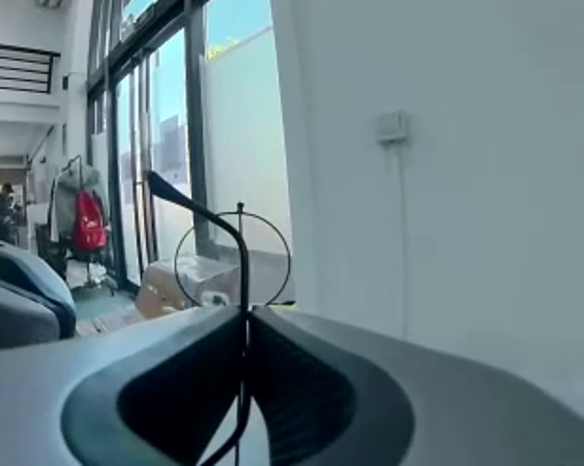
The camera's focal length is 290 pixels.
Of pixel (16,143) and pixel (84,247), the camera is closer to pixel (84,247).
Looking at pixel (234,179) and pixel (86,65), the camera sits closer to pixel (234,179).
Relative to the camera, pixel (139,6) sits at a depth of 6.5 feet.
Looking through the camera, pixel (19,82) is about 8.3 feet away.
The depth at pixel (266,127) is 4.5 feet.
As the crow flies, pixel (139,6) to pixel (16,143) is 10.8 feet.
